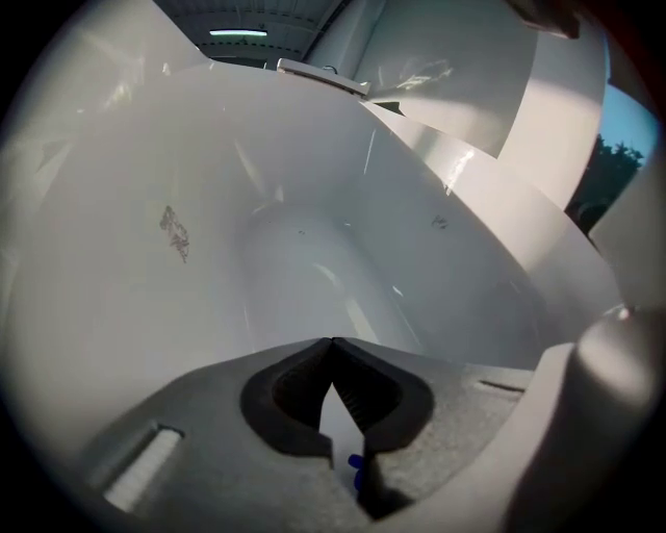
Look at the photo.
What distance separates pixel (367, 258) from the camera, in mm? 521
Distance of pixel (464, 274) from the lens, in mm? 296
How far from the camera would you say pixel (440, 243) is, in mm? 348
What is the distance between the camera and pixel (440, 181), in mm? 349
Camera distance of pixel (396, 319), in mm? 380
